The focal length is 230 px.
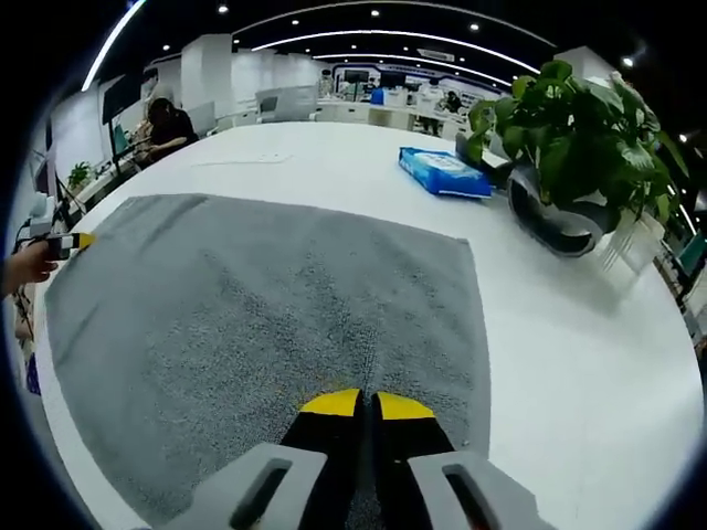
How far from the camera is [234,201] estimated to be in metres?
0.245

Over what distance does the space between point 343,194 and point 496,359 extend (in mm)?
252

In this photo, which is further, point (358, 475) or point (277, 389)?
point (277, 389)

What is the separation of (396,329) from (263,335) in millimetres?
80

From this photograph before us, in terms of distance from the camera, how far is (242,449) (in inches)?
3.30

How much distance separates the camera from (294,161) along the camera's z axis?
0.385m

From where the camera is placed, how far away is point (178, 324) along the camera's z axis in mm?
125

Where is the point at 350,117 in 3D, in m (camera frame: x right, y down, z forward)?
(-0.150, -1.787, 2.037)

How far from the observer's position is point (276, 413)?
0.100 metres

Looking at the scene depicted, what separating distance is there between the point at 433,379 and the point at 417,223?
178mm

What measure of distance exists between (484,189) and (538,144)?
0.127 meters

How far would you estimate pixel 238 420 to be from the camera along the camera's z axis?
94 millimetres

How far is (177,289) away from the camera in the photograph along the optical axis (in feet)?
0.476

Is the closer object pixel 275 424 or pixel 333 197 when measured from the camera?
pixel 275 424

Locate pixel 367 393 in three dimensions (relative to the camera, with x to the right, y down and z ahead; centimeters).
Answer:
(0.1, 5.6, 11.1)

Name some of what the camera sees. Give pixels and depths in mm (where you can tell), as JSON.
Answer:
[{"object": "blue pack", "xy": [444, 173], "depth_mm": 296}, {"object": "towel", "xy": [254, 298], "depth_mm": 147}, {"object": "potted plant", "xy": [569, 144]}]

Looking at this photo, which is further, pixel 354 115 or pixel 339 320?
pixel 354 115

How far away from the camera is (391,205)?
10.76 inches
